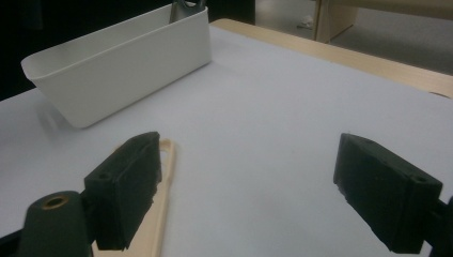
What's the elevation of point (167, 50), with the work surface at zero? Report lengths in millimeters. 61 millimeters
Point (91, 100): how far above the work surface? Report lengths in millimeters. 41 millimeters
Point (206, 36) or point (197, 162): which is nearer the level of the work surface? point (197, 162)
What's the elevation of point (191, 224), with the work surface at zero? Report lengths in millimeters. 0 millimeters
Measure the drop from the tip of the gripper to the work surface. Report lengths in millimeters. 131 millimeters
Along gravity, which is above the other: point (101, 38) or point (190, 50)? point (101, 38)
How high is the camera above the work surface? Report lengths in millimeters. 214 millimeters
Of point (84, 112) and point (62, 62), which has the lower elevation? point (84, 112)
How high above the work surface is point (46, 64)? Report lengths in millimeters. 77 millimeters
